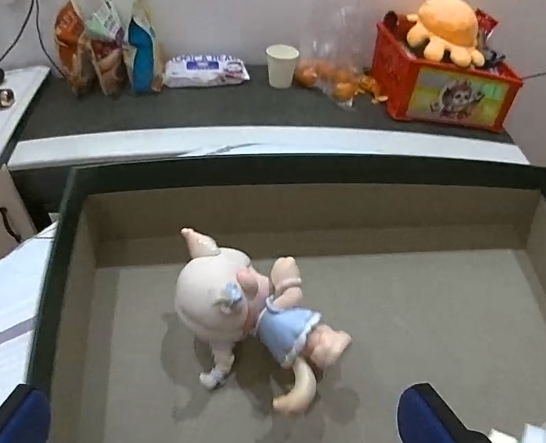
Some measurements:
The point at (239, 106) lies at roughly 89.5 cm from the camera.
The point at (392, 273) sits 23.0 cm from the camera.
The direct distance between the point at (95, 266) and the point at (392, 273) works out to 16.4 cm.
Relative to the camera, the point at (393, 294) sits at a depth of 22.1 cm.
The camera sees the point at (183, 265) at a depth of 22.0 cm.
The point at (542, 223) is at a depth of 23.5 cm.
The point at (221, 185) lies at roughly 20.9 cm from the camera.
The 3D distance between the point at (221, 185) and the point at (239, 106) comes to 72.6 cm.
